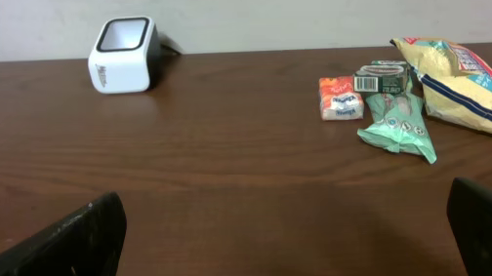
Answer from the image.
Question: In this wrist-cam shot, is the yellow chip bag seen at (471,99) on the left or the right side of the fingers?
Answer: Right

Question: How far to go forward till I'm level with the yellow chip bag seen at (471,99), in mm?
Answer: 246 millimeters

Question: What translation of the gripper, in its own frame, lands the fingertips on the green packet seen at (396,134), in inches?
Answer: Right 4.9 inches, down 4.1 inches and forward 8.7 inches

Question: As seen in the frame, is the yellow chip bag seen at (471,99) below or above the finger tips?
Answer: Above

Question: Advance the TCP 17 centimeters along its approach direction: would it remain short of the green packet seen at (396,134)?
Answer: Yep

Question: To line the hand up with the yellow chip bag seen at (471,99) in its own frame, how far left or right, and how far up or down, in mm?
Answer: Right 211 millimeters and down 74 millimeters

